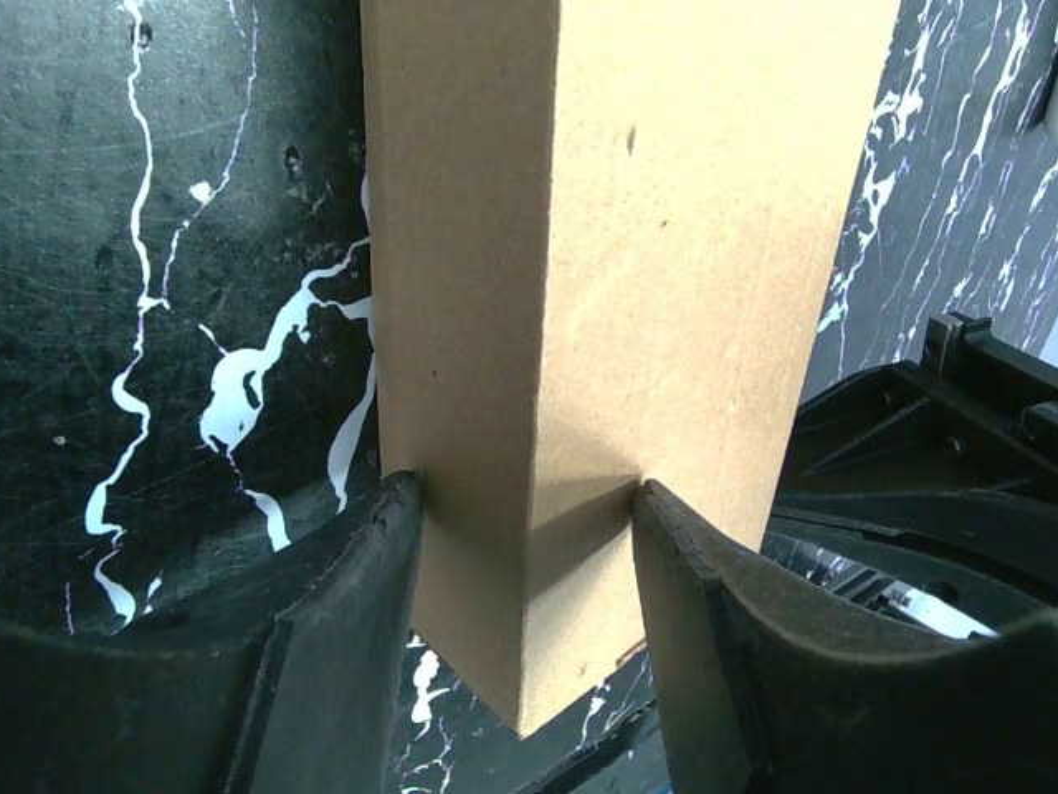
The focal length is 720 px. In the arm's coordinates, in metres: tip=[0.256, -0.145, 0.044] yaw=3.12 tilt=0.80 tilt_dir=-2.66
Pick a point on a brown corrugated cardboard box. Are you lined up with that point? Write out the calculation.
Brown corrugated cardboard box: pixel (612, 139)
Spot straight below the gripper: (522, 488)
Gap right in the image ≈ -0.001 m
Gap up in the image ≈ 0.072 m
Image right, in the arm's axes = (cos(yaw), sin(yaw)) = (cos(3.12), sin(3.12)) = (-1.000, 0.022)
Image up, in the arm's axes = (-sin(yaw), cos(yaw)) = (-0.022, -1.000)
Move = gap right × image right + gap up × image up = -0.001 × (-1.000, 0.022) + 0.072 × (-0.022, -1.000) = (-0.001, -0.072) m
Target = tip + move = (0.256, -0.145) + (-0.001, -0.072) = (0.255, -0.217) m
Length of the move = √((-0.001)² + (-0.072)²) = 0.072 m
Lined up (within 0.02 m)? 0.072 ≥ 0.02, so no
